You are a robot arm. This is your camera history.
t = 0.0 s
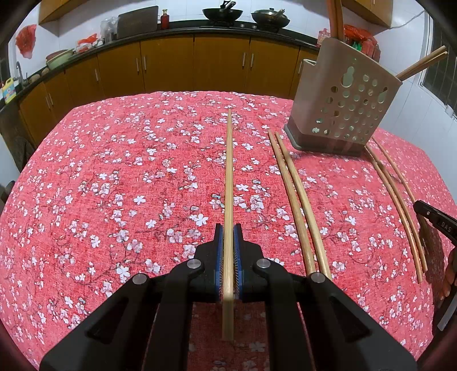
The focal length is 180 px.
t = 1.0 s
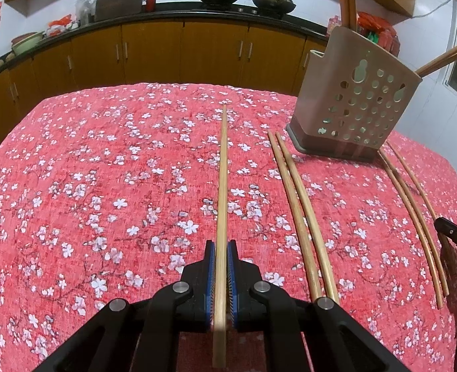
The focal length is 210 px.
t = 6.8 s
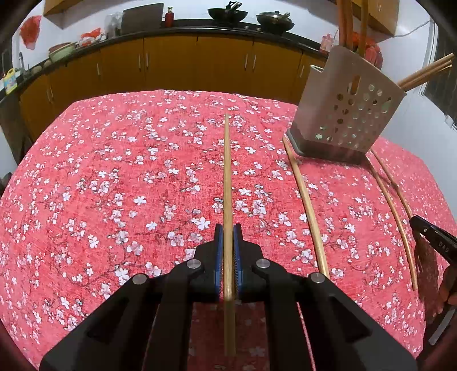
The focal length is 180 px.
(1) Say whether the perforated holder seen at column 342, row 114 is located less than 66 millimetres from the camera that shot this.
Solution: nope
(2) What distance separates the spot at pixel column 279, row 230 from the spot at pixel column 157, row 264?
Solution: Somewhere around 97 millimetres.
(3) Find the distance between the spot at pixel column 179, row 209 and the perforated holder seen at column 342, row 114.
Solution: Best guess: 198 millimetres.
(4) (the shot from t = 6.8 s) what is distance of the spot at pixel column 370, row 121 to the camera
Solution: Approximately 160 millimetres.
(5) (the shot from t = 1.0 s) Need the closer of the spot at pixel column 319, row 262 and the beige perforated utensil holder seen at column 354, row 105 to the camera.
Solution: The spot at pixel column 319, row 262 is nearer.
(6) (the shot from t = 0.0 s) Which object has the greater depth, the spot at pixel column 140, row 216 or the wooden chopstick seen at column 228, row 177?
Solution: The wooden chopstick seen at column 228, row 177 lies farther out.
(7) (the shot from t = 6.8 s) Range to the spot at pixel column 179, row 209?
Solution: About 138 millimetres from the camera.
